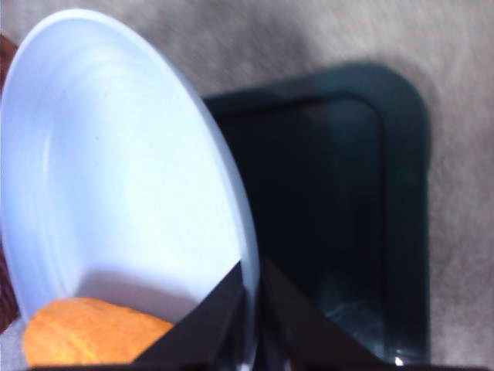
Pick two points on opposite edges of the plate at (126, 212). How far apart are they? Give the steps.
Physical span ≈ 12.9 cm
Opposite edges: (129, 29), (129, 305)
Apparent span = 305 − 29 = 276 px
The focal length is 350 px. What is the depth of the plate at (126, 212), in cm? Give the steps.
Depth = focal length × physical span ÷ apparent span = 350 × 12.9 ÷ 276 = 16.4 cm
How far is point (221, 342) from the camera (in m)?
0.072
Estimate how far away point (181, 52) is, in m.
0.179
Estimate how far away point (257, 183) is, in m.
0.148
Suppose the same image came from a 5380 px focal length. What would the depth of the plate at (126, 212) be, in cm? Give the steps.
Depth = focal length × physical span ÷ apparent span = 5380 × 12.9 ÷ 276 = 251.5 cm
